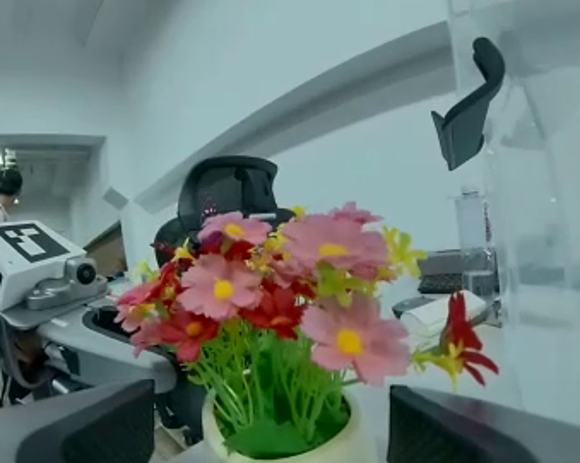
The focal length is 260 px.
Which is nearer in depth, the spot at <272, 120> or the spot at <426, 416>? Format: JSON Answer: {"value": "spot at <426, 416>"}
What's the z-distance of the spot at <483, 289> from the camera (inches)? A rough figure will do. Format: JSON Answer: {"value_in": 17}
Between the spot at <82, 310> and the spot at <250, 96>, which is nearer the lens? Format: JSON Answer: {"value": "spot at <82, 310>"}
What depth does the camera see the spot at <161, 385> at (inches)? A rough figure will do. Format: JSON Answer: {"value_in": 5}
